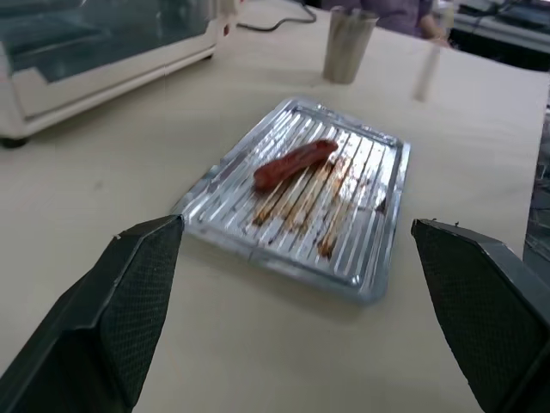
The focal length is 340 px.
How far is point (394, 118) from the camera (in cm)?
43.9
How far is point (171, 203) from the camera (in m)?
0.25
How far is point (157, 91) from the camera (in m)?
0.39
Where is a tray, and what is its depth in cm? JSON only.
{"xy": [321, 230], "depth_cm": 25.4}
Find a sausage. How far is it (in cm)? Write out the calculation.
Location: (276, 171)
Endpoints: (289, 152), (298, 170)
Span in pixels = √((298 − 289)² + (170 − 152)²) = 20 px
True span ≈ 1.8 cm
Depth = focal length × true span ÷ span in pixels = 340 × 1.8 ÷ 20 = 30.6 cm
